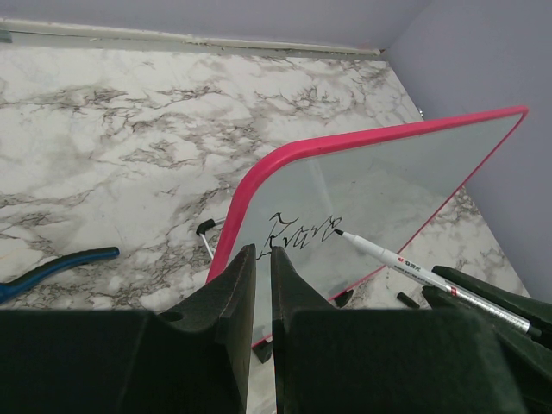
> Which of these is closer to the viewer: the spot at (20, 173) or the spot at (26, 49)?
The spot at (20, 173) is closest.
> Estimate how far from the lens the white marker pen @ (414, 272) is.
I'd estimate 218 mm.
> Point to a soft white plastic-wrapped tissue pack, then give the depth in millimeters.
I can't tell, because I don't see any soft white plastic-wrapped tissue pack.
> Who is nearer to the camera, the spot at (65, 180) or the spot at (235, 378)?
The spot at (235, 378) is closest.
